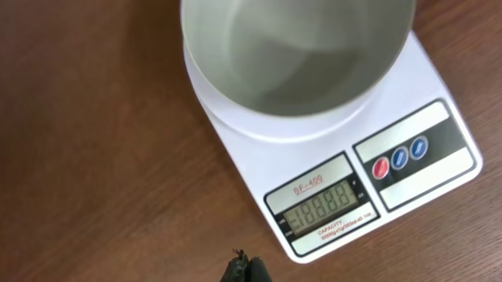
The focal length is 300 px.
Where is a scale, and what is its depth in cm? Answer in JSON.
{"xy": [341, 168], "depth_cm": 21.5}
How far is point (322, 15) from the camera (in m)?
0.19
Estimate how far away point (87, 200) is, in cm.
27.0
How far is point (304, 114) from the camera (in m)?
0.16
